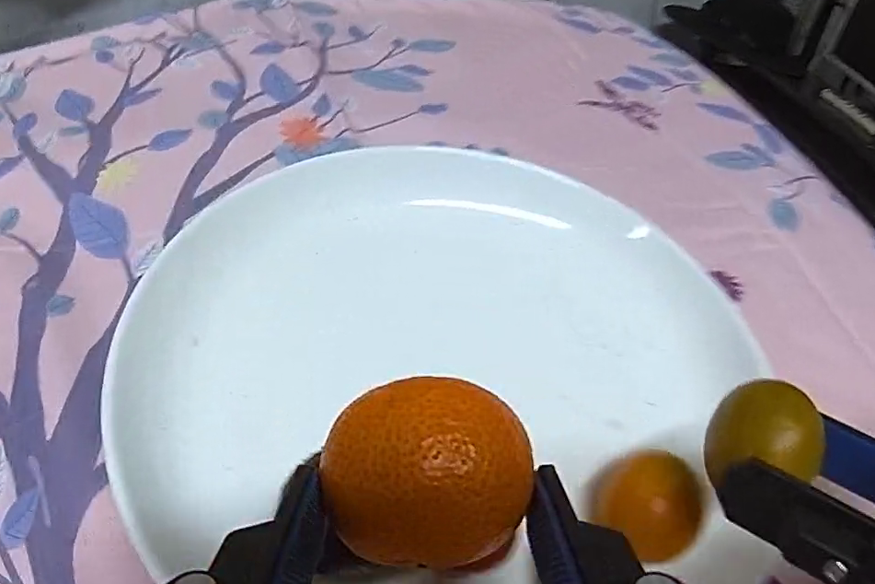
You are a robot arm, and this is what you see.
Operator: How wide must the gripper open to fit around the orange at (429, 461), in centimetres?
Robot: Just about 4.3cm.
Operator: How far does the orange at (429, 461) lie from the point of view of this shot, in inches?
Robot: Roughly 4.0in from the viewpoint.
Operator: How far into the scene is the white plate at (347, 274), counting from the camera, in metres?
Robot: I'd estimate 0.243m.
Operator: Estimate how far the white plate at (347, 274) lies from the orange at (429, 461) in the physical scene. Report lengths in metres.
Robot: Around 0.154m, point to point.
